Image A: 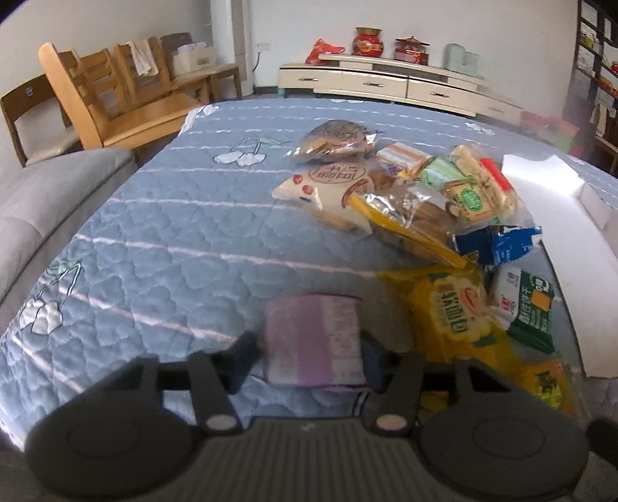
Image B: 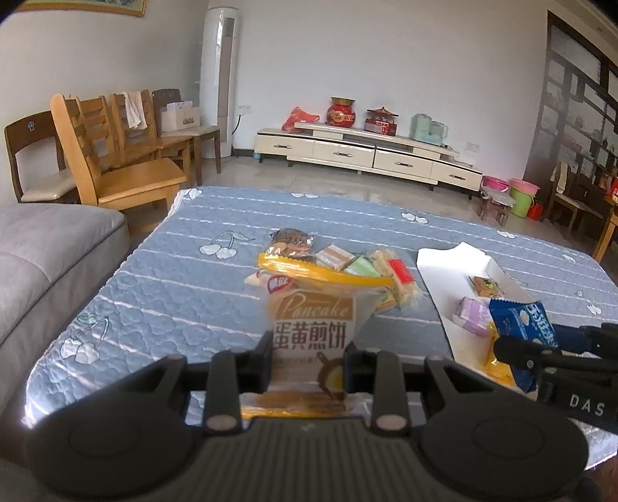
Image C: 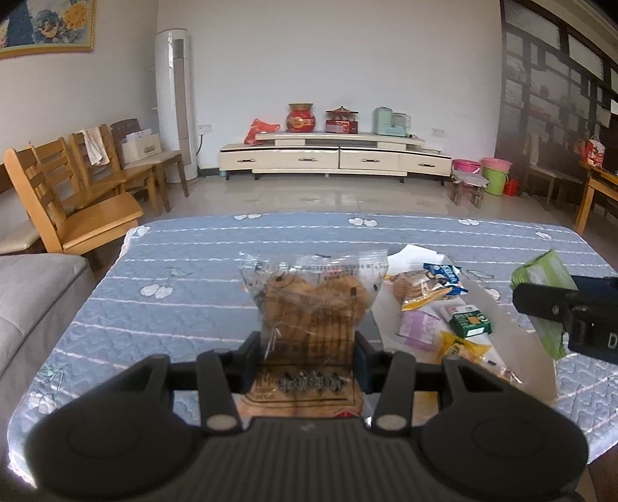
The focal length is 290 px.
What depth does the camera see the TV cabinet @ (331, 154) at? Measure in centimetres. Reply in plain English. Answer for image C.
It's 247 centimetres away.

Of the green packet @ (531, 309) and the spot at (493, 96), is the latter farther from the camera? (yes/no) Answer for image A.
Yes.

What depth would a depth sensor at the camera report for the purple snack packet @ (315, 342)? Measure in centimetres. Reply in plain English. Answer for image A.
Depth: 13 centimetres.

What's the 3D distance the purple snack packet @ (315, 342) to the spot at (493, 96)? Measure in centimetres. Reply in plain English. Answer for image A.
Roughly 282 centimetres in a straight line.

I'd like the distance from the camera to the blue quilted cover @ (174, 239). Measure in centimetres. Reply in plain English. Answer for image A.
The camera is 21 centimetres from the blue quilted cover @ (174, 239).

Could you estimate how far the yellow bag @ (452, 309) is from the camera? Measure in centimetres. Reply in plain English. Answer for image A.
Around 12 centimetres.

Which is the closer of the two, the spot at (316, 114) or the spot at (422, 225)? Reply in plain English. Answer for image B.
The spot at (422, 225).

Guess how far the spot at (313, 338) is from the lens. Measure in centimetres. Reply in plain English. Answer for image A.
It's about 13 centimetres away.

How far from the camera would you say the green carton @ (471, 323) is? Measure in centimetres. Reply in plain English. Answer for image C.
About 32 centimetres from the camera.

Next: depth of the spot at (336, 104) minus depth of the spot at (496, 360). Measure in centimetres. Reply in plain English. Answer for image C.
My estimate is 211 centimetres.

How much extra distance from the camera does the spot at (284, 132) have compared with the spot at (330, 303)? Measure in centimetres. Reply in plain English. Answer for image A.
About 23 centimetres further away.

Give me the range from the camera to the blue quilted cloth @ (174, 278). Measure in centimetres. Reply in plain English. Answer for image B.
Maybe 38 centimetres.

